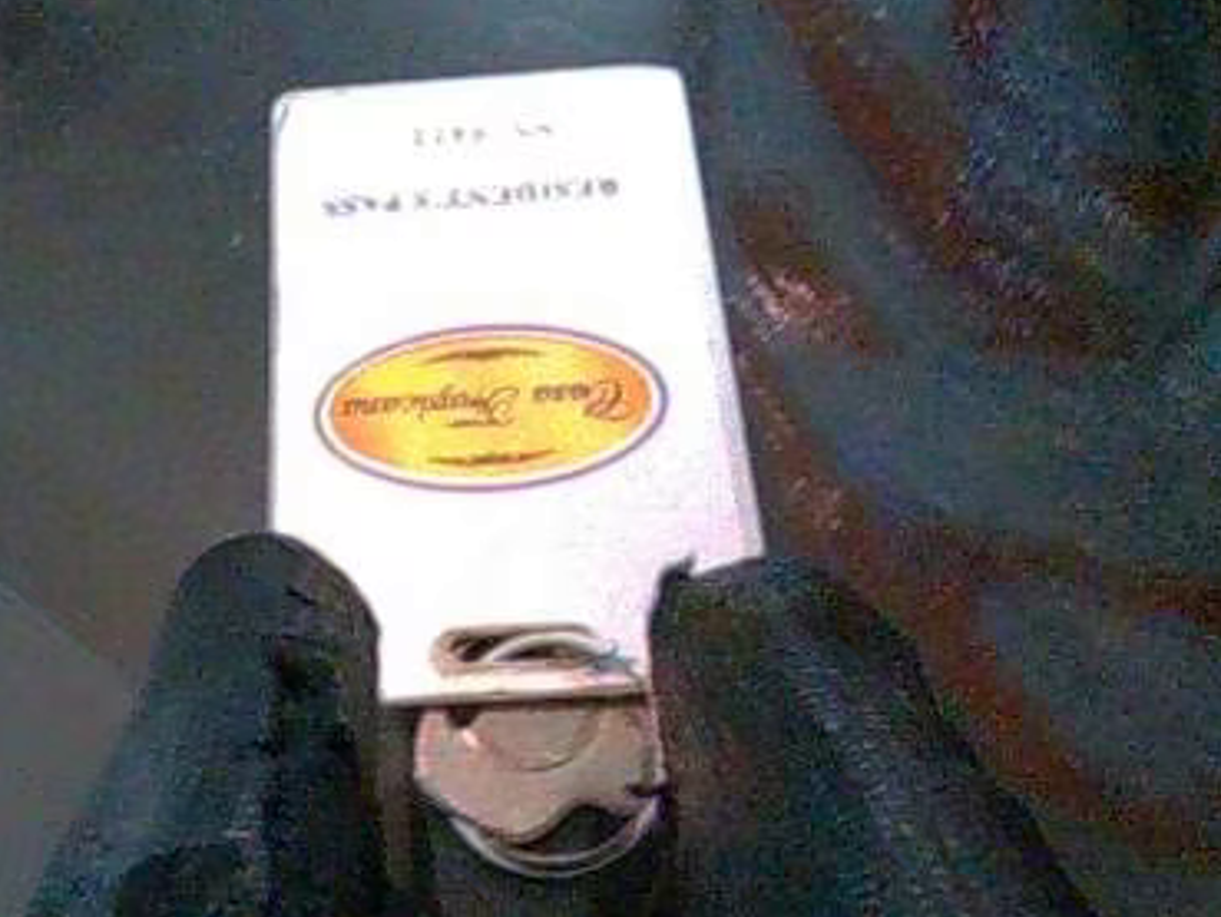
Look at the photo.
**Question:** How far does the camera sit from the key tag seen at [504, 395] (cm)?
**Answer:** 13.0 cm

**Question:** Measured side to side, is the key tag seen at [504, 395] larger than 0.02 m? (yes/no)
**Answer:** yes

